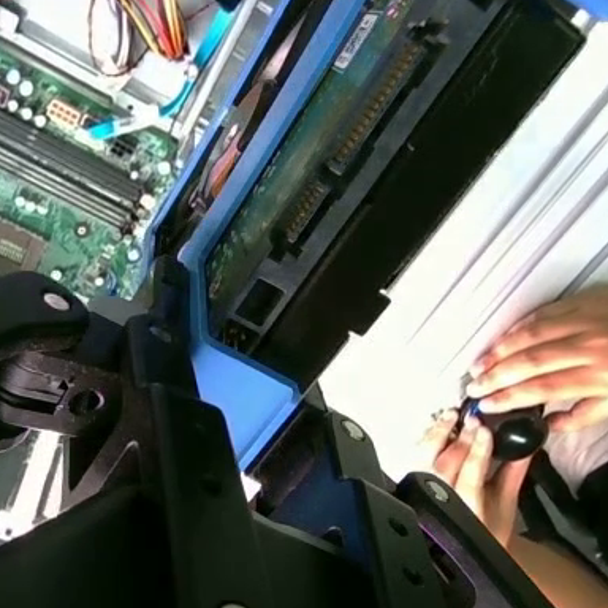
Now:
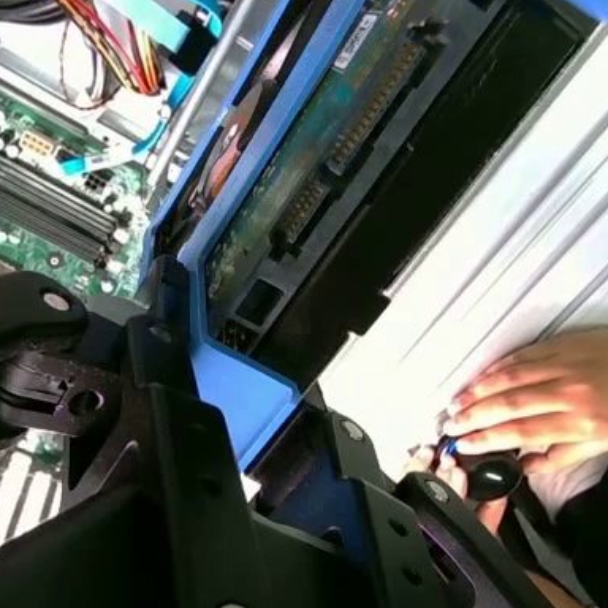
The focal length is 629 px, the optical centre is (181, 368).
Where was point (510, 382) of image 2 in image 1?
[532, 339]
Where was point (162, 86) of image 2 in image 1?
[186, 52]
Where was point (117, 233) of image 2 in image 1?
[144, 199]
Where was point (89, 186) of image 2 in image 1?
[115, 152]
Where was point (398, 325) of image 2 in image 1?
[419, 287]
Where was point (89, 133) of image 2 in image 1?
[114, 103]
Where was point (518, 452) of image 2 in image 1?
[543, 409]
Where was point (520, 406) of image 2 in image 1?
[543, 362]
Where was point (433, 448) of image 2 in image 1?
[456, 411]
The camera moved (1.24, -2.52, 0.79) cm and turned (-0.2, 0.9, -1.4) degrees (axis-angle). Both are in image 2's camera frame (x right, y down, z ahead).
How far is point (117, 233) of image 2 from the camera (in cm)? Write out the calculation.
Same point in image 1: (144, 199)
Lens distortion: small
Without the rotation = (144, 199) rotated by (0.2, -0.9, 1.4) degrees = (138, 195)
Disparity in y = 195 - 233 = -38 px
Pixels from centre = 195 - 368 = -173 px
Depth = (focal length * move down - pixels from centre * move ahead) / disparity = (629 * (-2.52) - (-173) * 0.79) / (-38) = (-1585.08 - (-136.67)) / (-38) = -1448.41 / (-38) = 38.1 cm
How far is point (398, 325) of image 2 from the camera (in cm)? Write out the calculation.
Same point in image 1: (419, 287)
Lens distortion: small
Without the rotation = (419, 287) rotated by (0.2, -0.9, 1.4) degrees = (410, 291)
Disparity in y = 291 - 325 = -34 px
Pixels from centre = 291 - 368 = -77 px
Depth = (focal length * move down - pixels from centre * move ahead) / disparity = (629 * (-2.52) - (-77) * 0.79) / (-34) = (-1585.08 - (-60.83)) / (-34) = -1524.25 / (-34) = 44.8 cm
